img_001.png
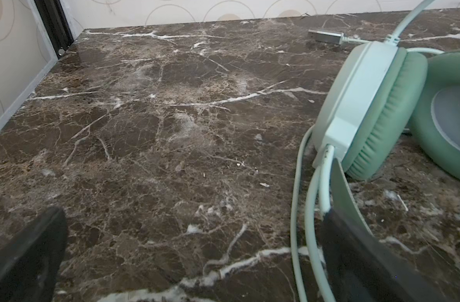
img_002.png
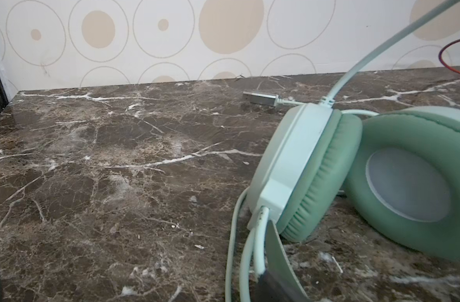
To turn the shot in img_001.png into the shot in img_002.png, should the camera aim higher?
yes
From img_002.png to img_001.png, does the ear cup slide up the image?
yes
